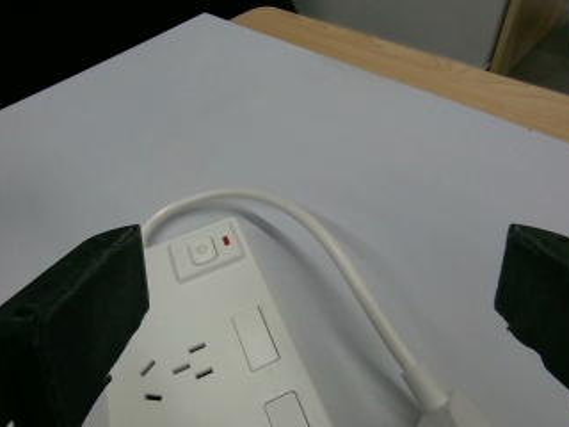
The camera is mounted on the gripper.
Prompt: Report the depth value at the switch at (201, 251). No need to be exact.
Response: 21 centimeters.

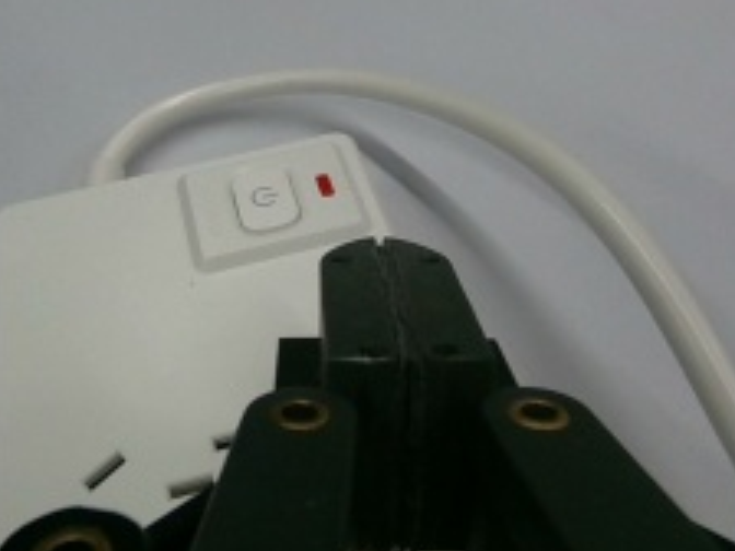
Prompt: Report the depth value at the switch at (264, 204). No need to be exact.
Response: 15 centimeters.

